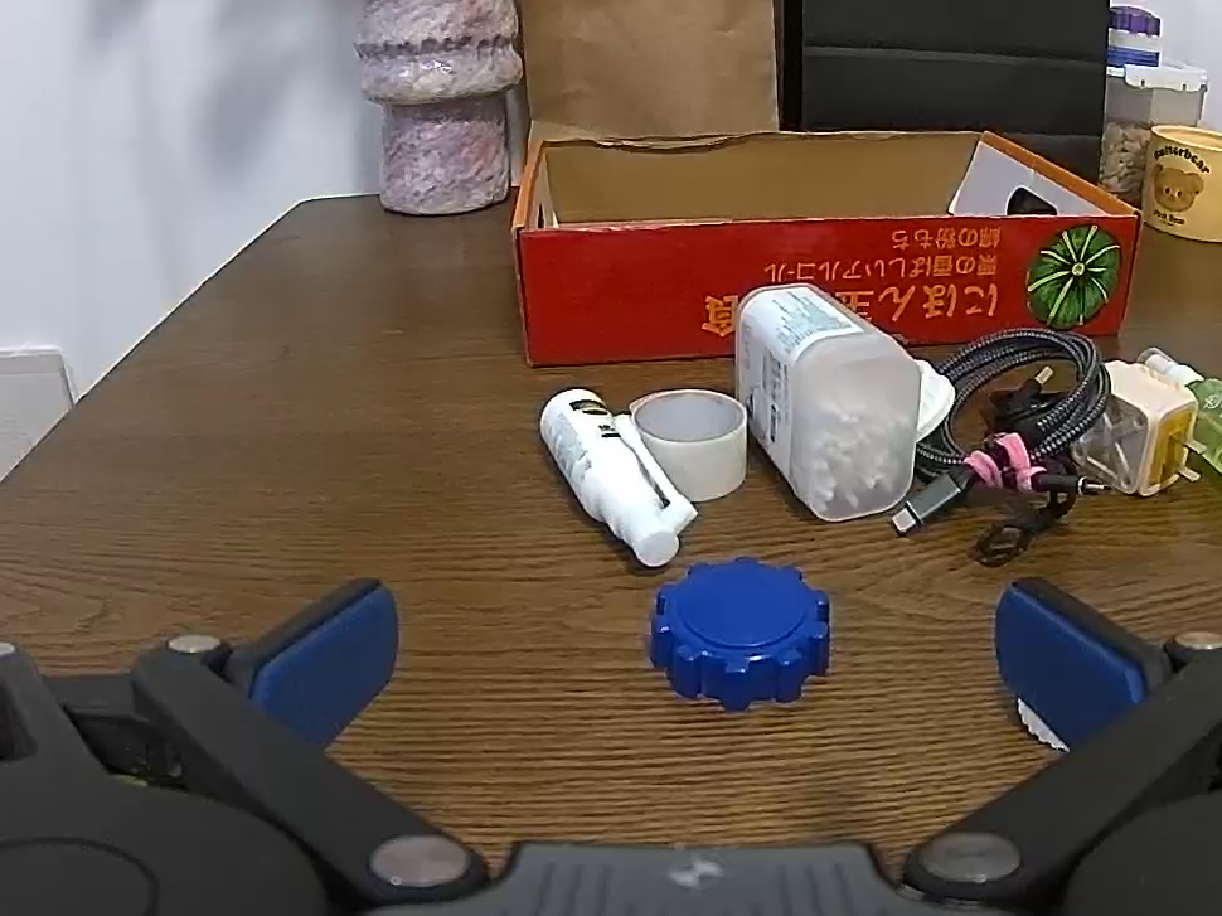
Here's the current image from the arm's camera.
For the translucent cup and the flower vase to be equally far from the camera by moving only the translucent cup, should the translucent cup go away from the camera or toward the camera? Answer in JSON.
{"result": "away from the camera"}
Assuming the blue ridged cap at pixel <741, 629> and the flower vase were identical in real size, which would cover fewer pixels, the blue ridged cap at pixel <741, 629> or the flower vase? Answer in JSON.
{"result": "the flower vase"}
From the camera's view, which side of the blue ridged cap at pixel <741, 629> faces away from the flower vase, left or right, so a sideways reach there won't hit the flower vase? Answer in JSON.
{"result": "right"}
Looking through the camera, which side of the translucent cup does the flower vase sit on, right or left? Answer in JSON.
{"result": "left"}
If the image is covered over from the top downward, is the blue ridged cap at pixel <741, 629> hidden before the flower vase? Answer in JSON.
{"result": "no"}
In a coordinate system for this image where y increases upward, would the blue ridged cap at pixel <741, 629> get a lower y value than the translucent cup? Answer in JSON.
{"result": "yes"}
